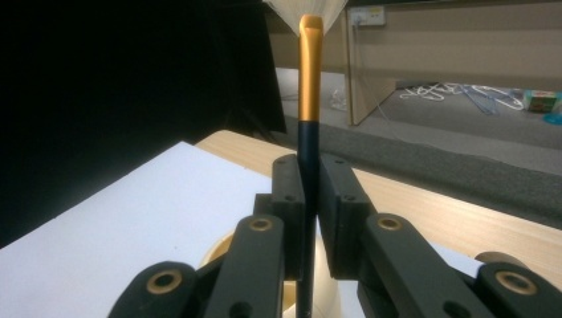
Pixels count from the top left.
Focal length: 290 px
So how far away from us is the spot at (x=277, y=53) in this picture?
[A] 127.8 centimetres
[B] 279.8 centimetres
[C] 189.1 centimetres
C
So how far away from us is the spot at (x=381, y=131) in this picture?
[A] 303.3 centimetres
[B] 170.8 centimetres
B
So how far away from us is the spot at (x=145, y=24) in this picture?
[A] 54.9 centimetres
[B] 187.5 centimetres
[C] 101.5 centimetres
C
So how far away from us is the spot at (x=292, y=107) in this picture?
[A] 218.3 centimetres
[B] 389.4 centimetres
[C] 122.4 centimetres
A
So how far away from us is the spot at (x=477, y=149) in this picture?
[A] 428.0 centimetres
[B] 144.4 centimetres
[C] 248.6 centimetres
B
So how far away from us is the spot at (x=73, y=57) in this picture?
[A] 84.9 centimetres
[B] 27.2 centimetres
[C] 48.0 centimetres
A
